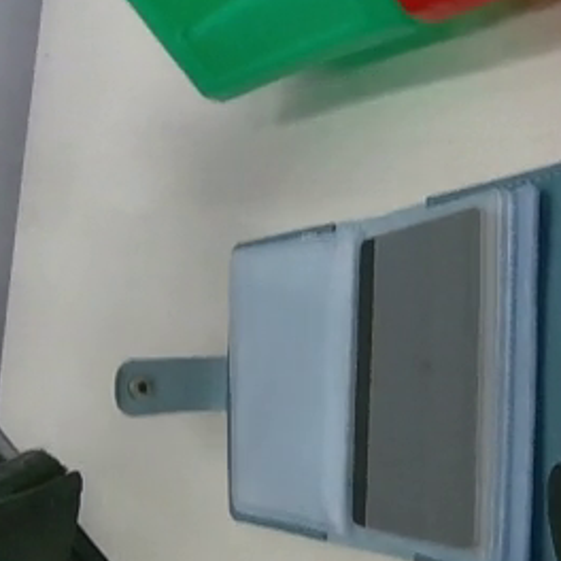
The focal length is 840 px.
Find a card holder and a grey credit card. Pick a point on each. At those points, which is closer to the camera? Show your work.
Card holder: pixel (290, 385), depth ≈ 27.6 cm
Grey credit card: pixel (417, 387), depth ≈ 22.4 cm
Depths: 22.4 < 27.6
Answer: grey credit card
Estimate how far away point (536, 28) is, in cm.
21.0
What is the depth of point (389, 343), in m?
0.235
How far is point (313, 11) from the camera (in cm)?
23.3
